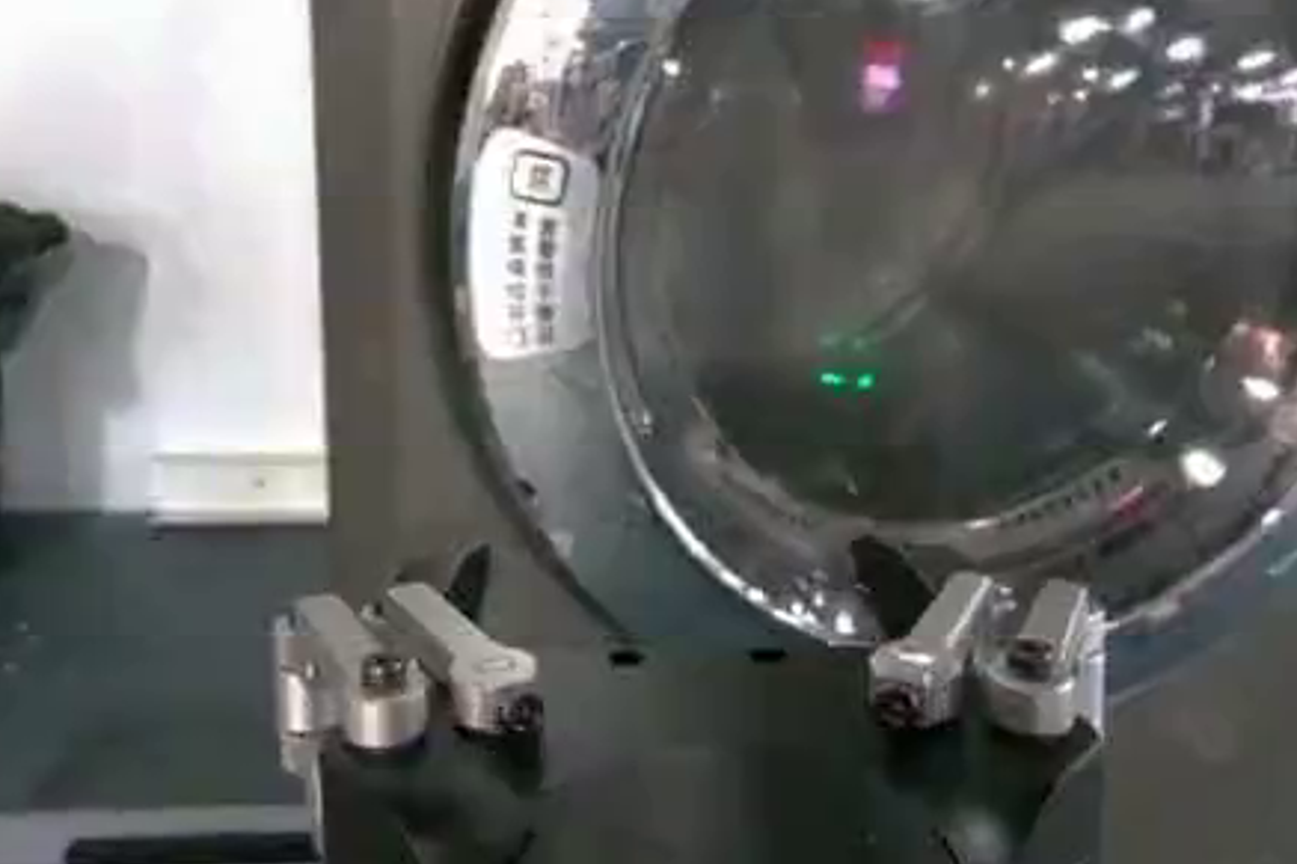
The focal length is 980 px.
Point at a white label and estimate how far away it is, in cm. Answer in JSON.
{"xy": [526, 241], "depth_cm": 41.5}
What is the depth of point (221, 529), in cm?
121.5
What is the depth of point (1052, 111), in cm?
51.2
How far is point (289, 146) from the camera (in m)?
1.139
